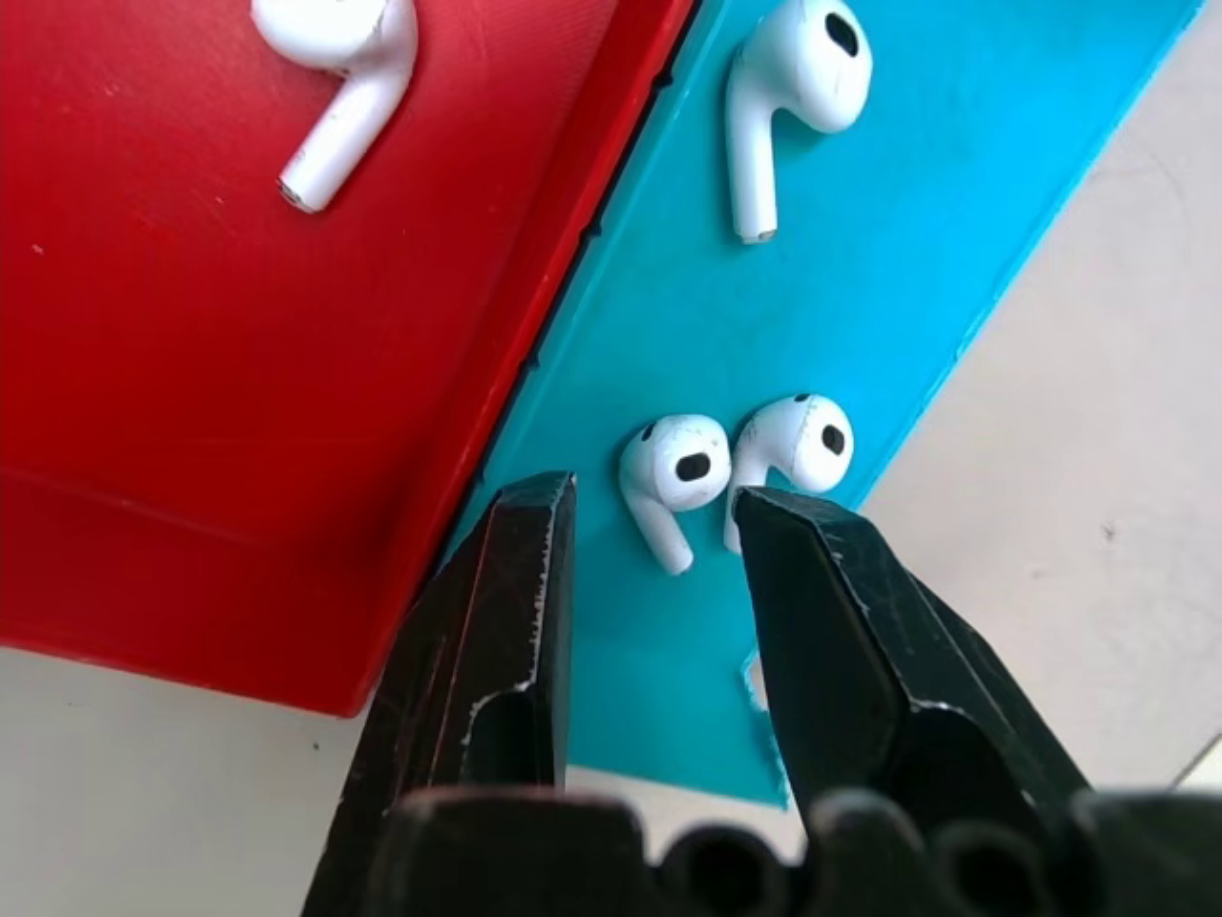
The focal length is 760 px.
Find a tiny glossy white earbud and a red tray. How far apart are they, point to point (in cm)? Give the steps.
Tiny glossy white earbud: at (676, 463), depth ≈ 11.8 cm
Red tray: at (256, 390), depth ≈ 11.6 cm
Difference in the image plane ≈ 6.6 cm
Depth difference = 11.8 − 11.6 = 0.2 cm
Straight-line distance = √(difference in the image plane² + depth difference²) = √(6.6² + 0.2²) = 6.6 cm
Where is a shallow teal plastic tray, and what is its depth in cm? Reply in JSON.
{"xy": [913, 211], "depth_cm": 11.8}
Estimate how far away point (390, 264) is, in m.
0.112
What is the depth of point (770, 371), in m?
0.125
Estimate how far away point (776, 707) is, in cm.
8.4
